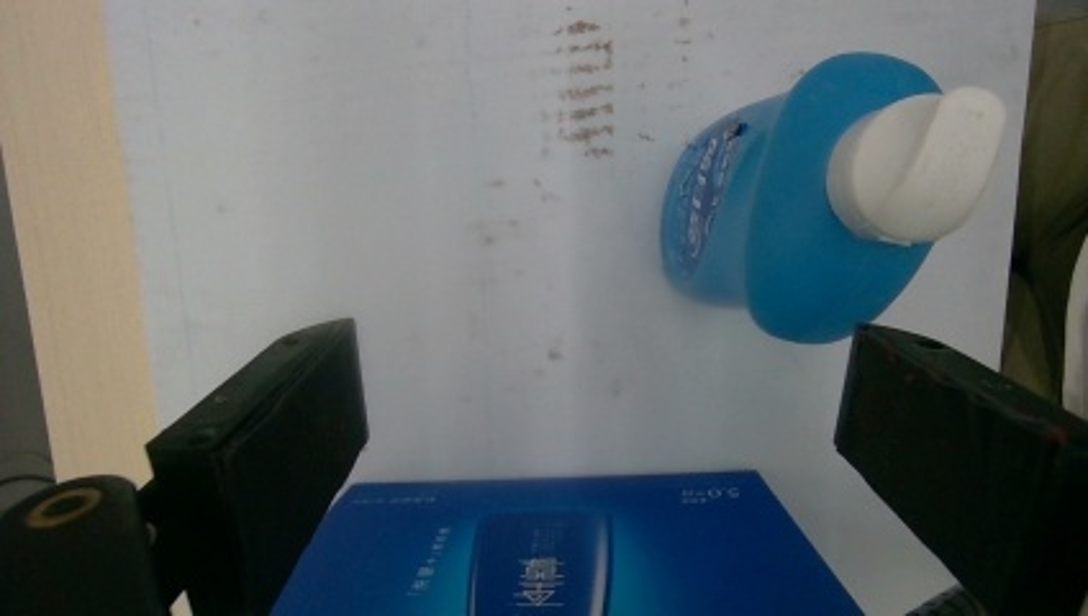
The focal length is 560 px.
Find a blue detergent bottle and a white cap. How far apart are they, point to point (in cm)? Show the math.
Blue detergent bottle: at (832, 175), depth: about 13.7 cm
White cap: at (917, 152), depth: about 11.9 cm
Difference in the image plane: about 0.9 cm
Depth difference = 13.7 - 11.9 = 1.8 cm
Distance = sqrt(difference in the image plane^2 + depth difference^2) = sqrt(0.9^2 + 1.8^2) = 2.0 cm
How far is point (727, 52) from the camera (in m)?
0.303
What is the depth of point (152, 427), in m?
0.337
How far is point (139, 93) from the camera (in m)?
0.314
